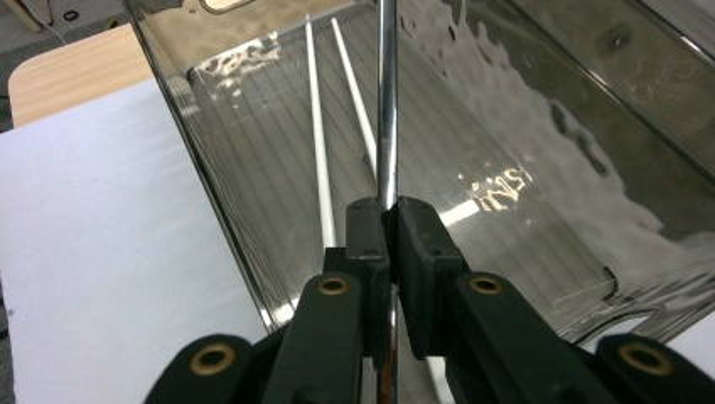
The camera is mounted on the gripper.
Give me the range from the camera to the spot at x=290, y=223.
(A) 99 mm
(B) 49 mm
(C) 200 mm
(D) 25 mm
C
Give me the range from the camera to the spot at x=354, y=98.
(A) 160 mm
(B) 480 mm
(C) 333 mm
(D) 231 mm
D
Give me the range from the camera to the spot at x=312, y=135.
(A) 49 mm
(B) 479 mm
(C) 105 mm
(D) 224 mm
D
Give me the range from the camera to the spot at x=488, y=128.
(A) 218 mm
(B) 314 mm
A
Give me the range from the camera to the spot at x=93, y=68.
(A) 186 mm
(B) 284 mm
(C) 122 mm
B
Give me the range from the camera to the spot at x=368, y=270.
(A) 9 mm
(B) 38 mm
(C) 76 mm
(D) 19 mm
C
